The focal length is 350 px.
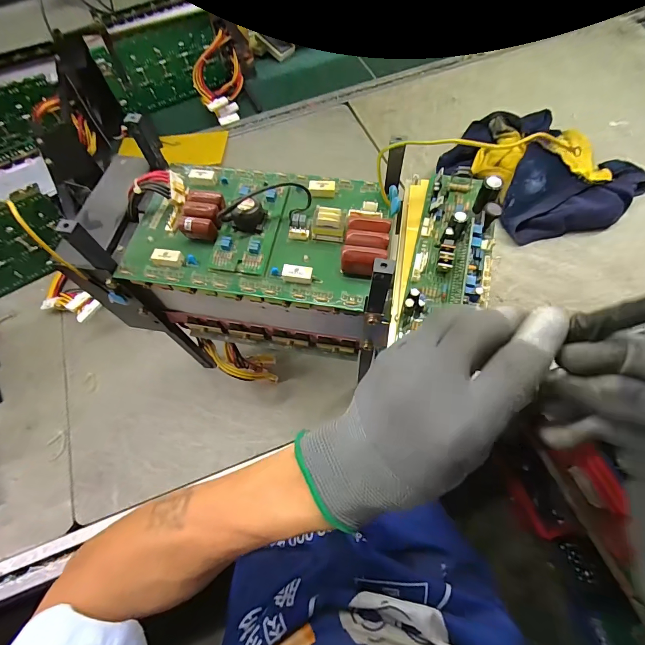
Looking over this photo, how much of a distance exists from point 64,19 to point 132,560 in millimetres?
1409

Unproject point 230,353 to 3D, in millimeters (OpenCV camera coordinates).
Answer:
(-106, 35, 408)

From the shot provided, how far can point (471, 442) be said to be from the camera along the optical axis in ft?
0.513

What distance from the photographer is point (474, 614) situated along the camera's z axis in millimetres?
419

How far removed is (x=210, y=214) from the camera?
28.3cm

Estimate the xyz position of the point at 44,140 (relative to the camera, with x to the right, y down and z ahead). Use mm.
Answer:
(-429, -280, 546)

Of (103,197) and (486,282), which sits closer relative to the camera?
(486,282)

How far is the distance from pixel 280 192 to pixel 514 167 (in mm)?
469

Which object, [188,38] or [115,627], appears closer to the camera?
[115,627]

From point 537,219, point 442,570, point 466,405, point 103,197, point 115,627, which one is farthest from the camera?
point 537,219

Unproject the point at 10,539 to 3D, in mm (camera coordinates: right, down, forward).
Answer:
(-365, 254, 415)

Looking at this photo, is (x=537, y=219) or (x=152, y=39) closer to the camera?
(x=537, y=219)

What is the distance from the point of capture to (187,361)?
0.494 meters

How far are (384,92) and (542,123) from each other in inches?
12.65

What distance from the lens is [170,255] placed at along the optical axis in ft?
0.909

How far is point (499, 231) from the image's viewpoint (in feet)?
1.922

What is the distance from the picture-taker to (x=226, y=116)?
732 mm

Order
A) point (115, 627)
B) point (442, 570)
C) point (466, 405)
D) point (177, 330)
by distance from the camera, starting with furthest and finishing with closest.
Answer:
point (442, 570)
point (177, 330)
point (115, 627)
point (466, 405)

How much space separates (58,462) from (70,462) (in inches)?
0.62

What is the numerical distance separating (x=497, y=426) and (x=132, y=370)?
1.593 ft

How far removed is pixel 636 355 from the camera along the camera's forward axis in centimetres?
16.7

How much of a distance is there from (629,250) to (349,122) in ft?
1.779

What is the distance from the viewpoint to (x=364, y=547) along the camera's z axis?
0.452 metres
